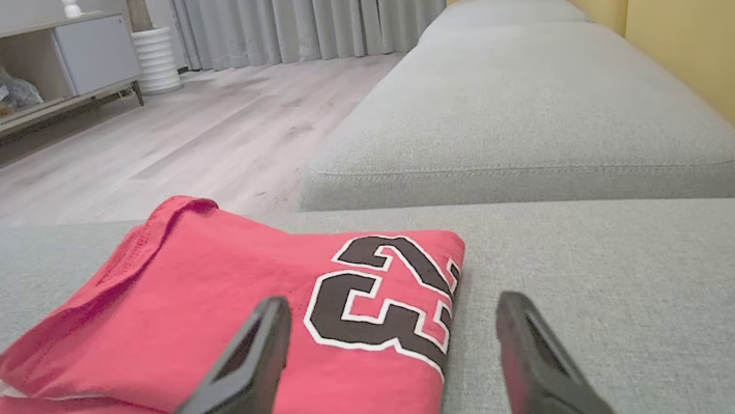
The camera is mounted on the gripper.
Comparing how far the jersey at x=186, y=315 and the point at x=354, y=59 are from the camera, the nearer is the jersey at x=186, y=315.
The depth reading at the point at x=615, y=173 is 0.54 meters.
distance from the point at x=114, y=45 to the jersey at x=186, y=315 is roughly 2.96 meters
